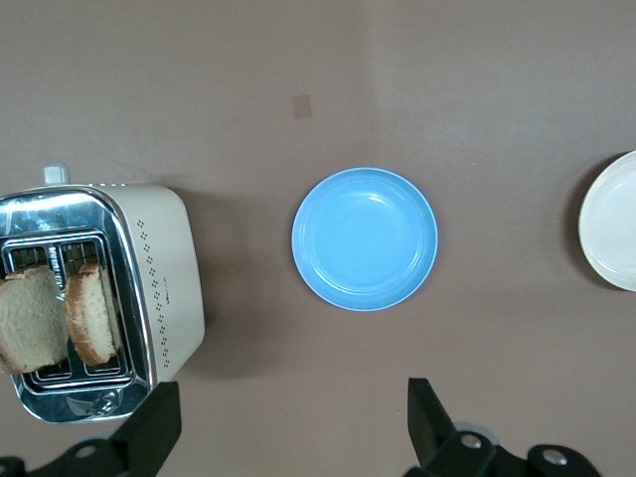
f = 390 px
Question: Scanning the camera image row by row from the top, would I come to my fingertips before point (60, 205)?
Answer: no

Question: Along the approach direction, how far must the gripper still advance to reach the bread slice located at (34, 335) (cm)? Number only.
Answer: 20.9

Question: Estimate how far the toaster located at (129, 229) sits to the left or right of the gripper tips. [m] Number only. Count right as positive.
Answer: -0.182

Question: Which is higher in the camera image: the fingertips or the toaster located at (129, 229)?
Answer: the toaster located at (129, 229)

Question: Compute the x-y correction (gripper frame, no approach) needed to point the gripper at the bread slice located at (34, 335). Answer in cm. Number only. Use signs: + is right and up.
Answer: (-27.4, -4.8)

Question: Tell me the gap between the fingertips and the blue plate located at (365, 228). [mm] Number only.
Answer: 388

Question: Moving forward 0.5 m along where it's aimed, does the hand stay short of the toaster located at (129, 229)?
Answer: no

